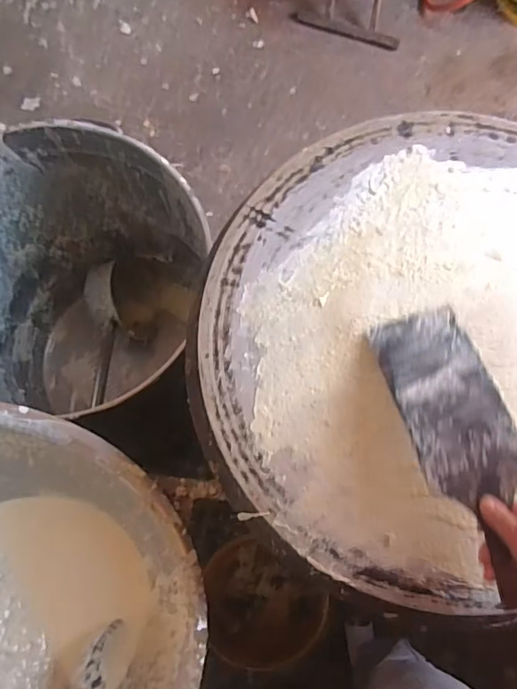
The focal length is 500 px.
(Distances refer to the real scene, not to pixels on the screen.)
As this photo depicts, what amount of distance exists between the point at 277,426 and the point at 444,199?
0.36m

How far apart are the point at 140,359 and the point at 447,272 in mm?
953

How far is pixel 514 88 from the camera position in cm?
164.7

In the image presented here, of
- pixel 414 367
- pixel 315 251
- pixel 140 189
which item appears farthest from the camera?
pixel 140 189

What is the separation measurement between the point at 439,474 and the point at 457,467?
1.9 cm

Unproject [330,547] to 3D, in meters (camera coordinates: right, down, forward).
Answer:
(0.080, 0.224, 0.513)

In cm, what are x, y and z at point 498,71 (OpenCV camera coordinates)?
(75.6, -81.0, 166.6)

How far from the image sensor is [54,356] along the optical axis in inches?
54.49

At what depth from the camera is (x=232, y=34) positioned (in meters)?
1.74

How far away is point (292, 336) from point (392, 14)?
1.57 metres

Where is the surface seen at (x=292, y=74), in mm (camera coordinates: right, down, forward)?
(123, -764, 1698)

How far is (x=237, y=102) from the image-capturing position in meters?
1.66

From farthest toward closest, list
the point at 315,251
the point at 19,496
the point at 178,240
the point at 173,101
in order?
the point at 173,101
the point at 178,240
the point at 19,496
the point at 315,251

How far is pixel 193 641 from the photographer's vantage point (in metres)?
0.62

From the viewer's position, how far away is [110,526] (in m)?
0.79

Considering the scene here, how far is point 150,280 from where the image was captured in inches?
57.09

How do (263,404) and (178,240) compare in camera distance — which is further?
(178,240)

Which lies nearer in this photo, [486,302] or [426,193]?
[486,302]

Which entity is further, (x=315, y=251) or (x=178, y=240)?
(x=178, y=240)

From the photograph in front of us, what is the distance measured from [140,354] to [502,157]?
0.99 m

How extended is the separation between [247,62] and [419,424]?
1.51 meters

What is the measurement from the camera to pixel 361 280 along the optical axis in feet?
2.02

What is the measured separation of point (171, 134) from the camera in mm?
1626
